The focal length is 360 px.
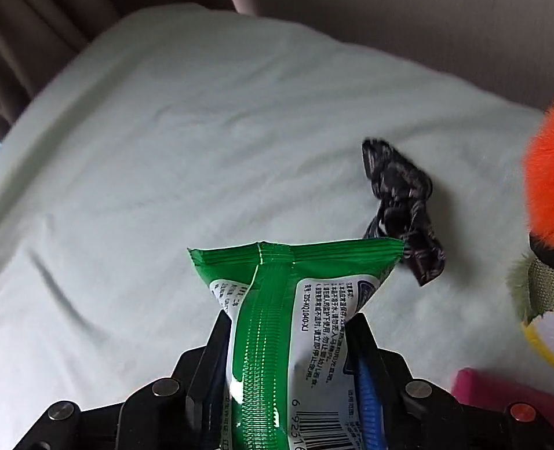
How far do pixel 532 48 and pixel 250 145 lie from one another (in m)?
0.409

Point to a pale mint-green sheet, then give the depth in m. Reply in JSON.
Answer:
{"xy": [131, 179], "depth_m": 0.326}

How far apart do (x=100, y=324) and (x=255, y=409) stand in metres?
0.249

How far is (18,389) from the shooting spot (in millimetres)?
268

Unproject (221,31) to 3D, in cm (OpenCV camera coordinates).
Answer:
(-7.0, -23.6, 38.5)

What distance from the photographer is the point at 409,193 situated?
234mm

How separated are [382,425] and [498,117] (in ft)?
0.992

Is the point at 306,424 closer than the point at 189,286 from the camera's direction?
Yes

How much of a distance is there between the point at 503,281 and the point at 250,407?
22.0 cm

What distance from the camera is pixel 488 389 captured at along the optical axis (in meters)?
0.179

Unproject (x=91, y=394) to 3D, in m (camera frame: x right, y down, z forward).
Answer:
(-0.163, 0.145, 0.253)

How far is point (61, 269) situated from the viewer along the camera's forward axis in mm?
306

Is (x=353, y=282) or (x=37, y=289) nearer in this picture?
(x=353, y=282)

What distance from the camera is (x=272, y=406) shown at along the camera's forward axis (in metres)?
0.080

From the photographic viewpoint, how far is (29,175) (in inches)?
13.99

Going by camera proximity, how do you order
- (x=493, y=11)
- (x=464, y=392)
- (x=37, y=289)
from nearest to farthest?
1. (x=464, y=392)
2. (x=37, y=289)
3. (x=493, y=11)

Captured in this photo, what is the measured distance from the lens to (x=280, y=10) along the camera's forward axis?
610 millimetres

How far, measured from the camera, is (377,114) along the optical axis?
295 millimetres
